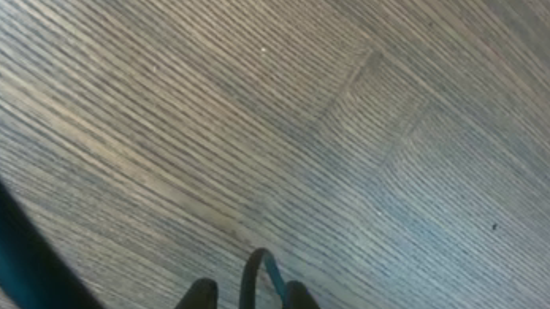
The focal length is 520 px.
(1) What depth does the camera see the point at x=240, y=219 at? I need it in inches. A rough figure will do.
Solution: 8
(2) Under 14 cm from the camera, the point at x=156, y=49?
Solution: No.
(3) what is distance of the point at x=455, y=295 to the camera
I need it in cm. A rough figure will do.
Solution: 25
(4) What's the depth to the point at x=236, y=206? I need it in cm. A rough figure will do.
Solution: 20
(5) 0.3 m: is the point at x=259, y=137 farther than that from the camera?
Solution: No.
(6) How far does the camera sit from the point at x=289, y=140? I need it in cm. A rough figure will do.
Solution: 20
